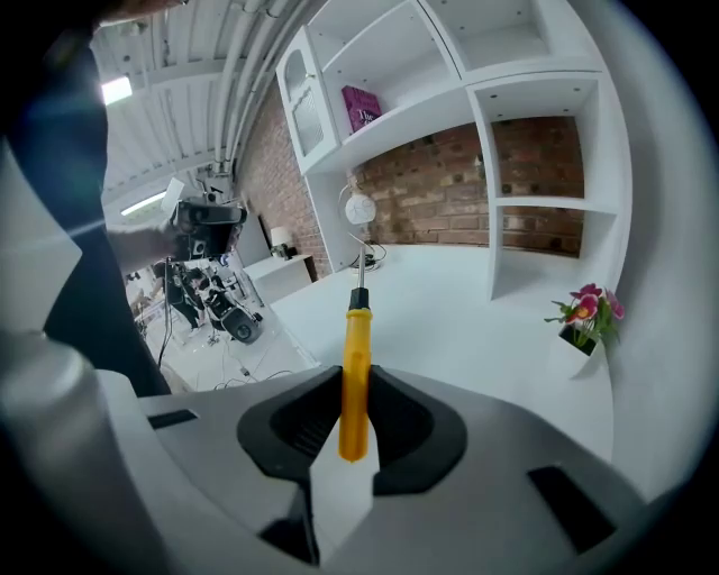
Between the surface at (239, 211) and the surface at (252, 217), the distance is 287.1 centimeters.
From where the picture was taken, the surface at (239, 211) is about 23.9 centimeters away.
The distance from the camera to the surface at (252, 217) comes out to 242.1 centimeters.
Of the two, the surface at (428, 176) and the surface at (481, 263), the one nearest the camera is the surface at (481, 263).
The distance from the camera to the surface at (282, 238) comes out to 166.1 centimeters.
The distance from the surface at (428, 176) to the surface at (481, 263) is 42.0 centimeters.
